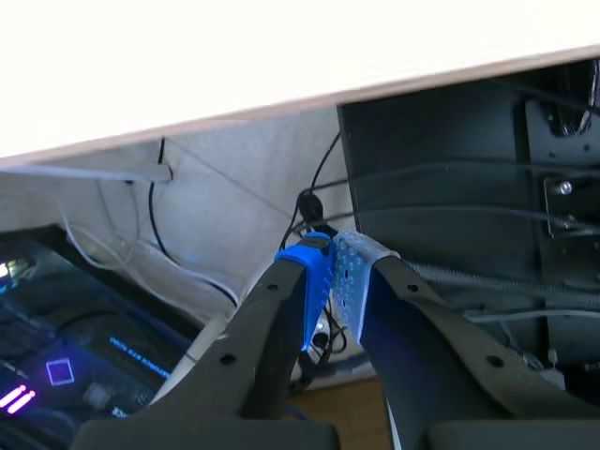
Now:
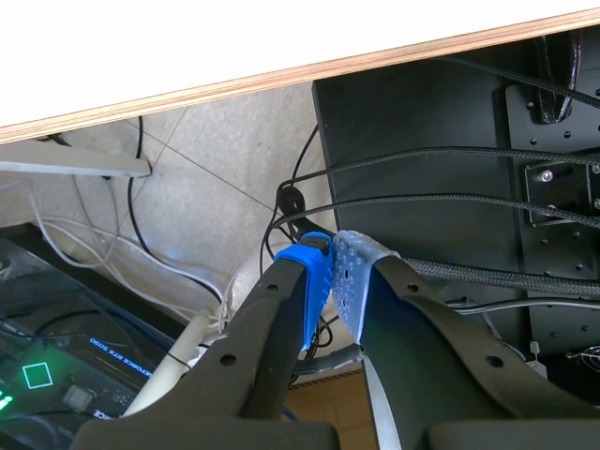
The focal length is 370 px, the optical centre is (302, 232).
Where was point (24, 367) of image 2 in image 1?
[48, 364]
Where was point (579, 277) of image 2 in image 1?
[597, 287]
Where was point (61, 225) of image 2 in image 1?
[85, 227]
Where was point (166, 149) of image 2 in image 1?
[187, 155]
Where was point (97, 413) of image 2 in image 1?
[115, 411]
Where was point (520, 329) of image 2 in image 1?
[538, 338]
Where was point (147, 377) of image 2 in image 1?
[165, 377]
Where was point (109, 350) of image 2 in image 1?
[128, 349]
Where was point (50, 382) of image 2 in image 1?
[71, 379]
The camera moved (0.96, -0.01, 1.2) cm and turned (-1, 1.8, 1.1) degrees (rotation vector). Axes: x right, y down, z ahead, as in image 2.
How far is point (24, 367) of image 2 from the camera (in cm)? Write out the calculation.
Same point in image 1: (48, 364)
Lens distortion: small
Corrected for the turn = (48, 364) rotated by (1, -1.8, -1.1) degrees = (35, 365)
Parallax in x = 35 − 24 = 11 px
Pixels from centre = 35 − 302 = -267 px
Depth = (focal length × move right − pixels from centre × move ahead) ÷ parallax = (370 × 0.96 − (-267) × 1.2) ÷ 11 = (355.2 − (-320.4)) ÷ 11 = 675.6 ÷ 11 = 61.4 cm
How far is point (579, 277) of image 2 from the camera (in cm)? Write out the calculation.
Same point in image 1: (597, 287)
Lens distortion: small
Corrected for the turn = (597, 287) rotated by (1, -1.8, -1.1) degrees = (579, 274)
Parallax in y = 274 − 277 = -3 px, too small to triangulate
Depth by eye ≈ 33.6 cm
